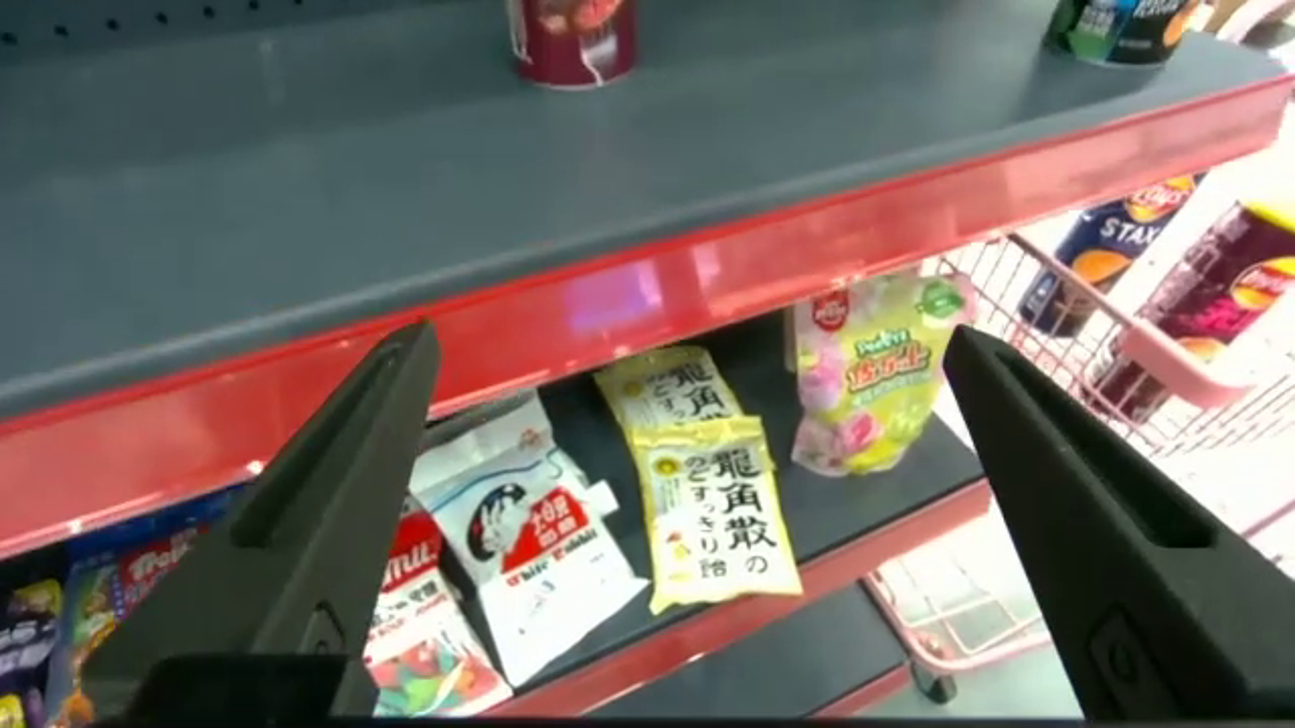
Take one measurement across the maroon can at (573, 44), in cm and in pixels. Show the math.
Actual size ≈ 6.3 cm
Edge pixels: (512, 44), (634, 44)
Apparent size = 634 − 512 = 122 px
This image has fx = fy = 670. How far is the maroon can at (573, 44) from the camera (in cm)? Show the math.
Distance = focal length × actual size / apparent size = 670 × 6.3 / 122 = 34.6 cm
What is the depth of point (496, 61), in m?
0.371
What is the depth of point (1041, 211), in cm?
32.8
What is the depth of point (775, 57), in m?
0.372
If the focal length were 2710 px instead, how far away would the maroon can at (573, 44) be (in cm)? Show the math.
Distance = focal length × actual size / apparent size = 2710 × 6.3 / 122 = 139.9 cm
